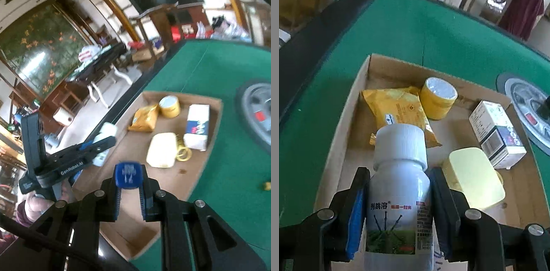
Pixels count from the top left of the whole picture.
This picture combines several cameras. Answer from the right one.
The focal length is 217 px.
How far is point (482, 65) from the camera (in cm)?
37.5
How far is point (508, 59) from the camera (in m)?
0.455
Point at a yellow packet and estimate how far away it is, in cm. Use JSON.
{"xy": [399, 110], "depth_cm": 18.5}
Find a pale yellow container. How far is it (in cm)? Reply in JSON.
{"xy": [477, 179], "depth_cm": 16.8}
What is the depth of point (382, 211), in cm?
9.0
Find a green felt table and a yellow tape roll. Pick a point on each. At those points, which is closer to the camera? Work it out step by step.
Green felt table: pixel (431, 32), depth ≈ 39.8 cm
Yellow tape roll: pixel (439, 98), depth ≈ 21.0 cm
Comparison: 21.0 < 39.8
Answer: yellow tape roll
